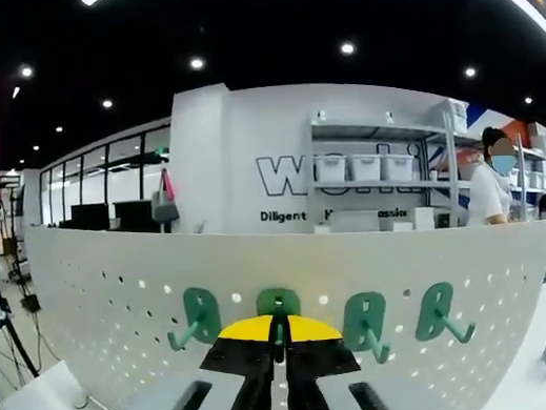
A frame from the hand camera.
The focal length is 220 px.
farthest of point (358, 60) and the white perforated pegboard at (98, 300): point (358, 60)
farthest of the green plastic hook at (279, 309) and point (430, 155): point (430, 155)
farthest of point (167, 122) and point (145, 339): point (167, 122)
